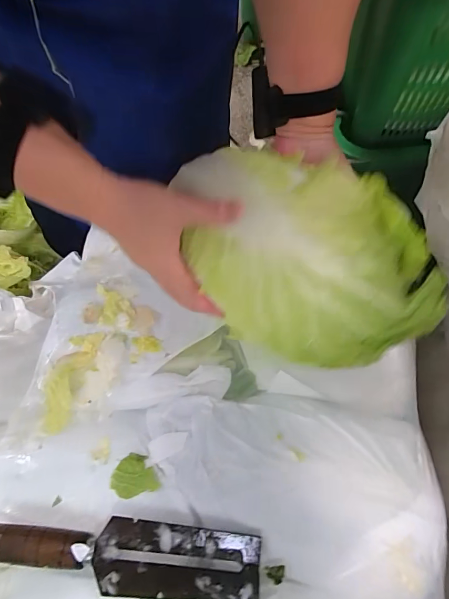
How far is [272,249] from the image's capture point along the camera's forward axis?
29.6cm

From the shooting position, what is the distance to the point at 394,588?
29.0 cm

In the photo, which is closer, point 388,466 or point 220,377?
point 388,466

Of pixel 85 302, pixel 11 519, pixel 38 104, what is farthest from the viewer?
pixel 85 302

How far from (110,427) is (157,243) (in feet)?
0.65

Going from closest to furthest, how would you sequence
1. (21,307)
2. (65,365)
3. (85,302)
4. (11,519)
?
(11,519) < (65,365) < (85,302) < (21,307)

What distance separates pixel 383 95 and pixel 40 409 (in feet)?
2.03

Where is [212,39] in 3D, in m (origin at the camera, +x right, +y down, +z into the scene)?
(-0.015, -0.297, 0.430)

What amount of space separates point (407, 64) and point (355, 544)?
1.881ft

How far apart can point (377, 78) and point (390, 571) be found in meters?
0.59

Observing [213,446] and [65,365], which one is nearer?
[213,446]

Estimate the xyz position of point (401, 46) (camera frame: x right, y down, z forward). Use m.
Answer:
(0.228, -0.324, 0.488)

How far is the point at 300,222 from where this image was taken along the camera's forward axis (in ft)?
0.96

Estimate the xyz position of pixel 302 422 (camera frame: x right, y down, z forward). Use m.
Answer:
(0.081, 0.130, 0.366)

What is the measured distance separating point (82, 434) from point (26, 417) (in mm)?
78

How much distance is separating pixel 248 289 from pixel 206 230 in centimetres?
6.7

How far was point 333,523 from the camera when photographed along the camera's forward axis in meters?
0.31

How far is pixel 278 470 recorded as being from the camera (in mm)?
337

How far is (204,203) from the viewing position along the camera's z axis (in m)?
0.29

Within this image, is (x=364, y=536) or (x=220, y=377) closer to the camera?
(x=364, y=536)

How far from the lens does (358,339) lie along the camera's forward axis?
0.29 m

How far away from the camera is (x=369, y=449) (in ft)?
1.13

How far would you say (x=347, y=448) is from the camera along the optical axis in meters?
0.34
